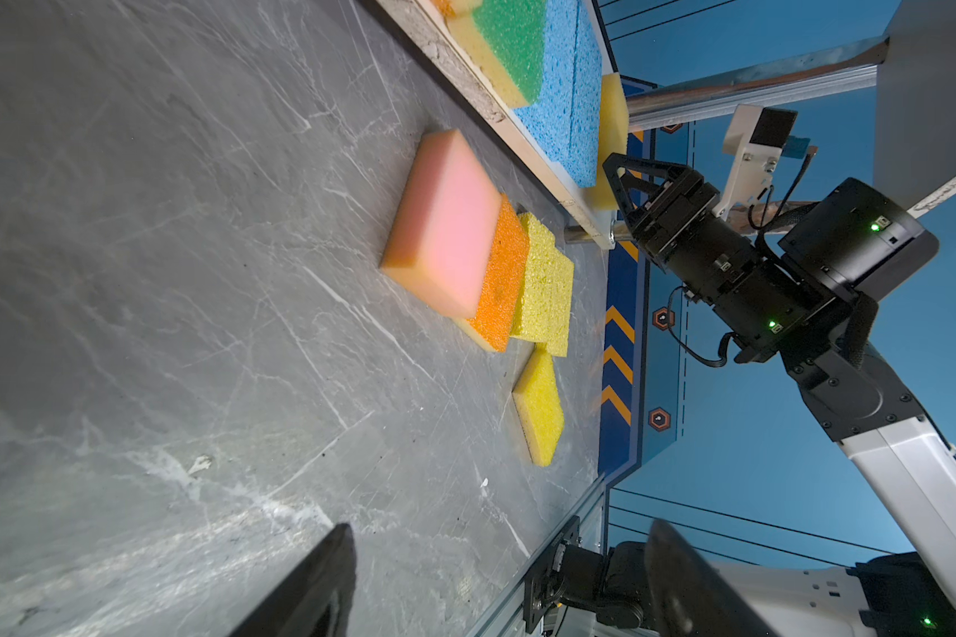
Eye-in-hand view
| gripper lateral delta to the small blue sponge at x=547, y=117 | Right by 1.4 inches |
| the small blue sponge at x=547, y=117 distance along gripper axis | 9.1 inches |
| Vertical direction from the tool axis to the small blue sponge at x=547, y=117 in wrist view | Up |
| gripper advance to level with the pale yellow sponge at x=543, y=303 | 13.2 inches |
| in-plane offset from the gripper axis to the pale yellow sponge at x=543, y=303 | Right by 2.1 inches, then down by 3.2 inches |
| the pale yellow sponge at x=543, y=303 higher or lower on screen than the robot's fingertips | Higher |
